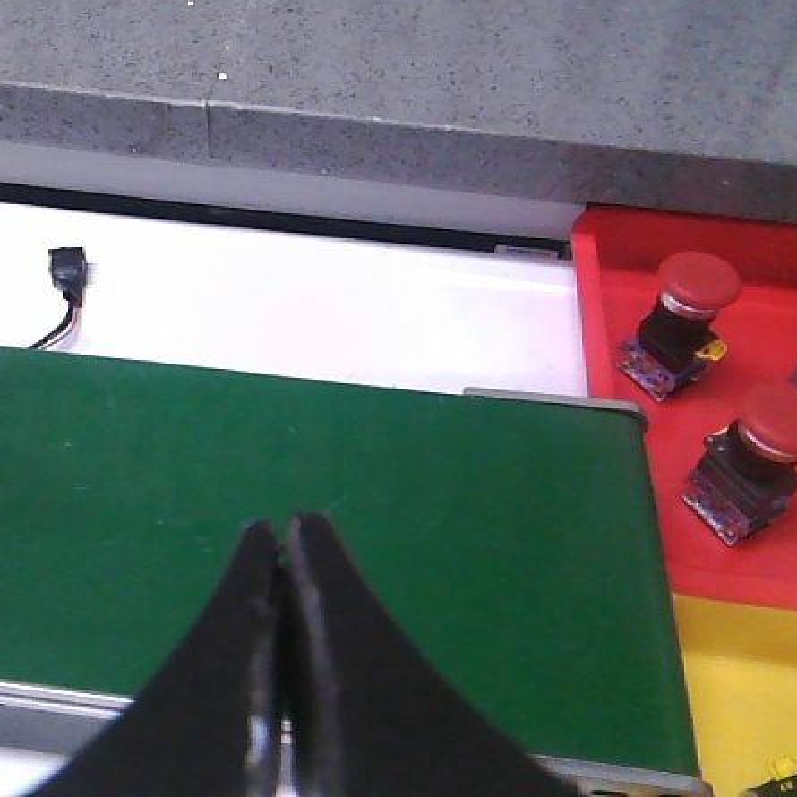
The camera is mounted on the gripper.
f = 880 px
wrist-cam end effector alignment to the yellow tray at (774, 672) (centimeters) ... 20.3 right, 18.8 down
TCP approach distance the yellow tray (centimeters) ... 20.5
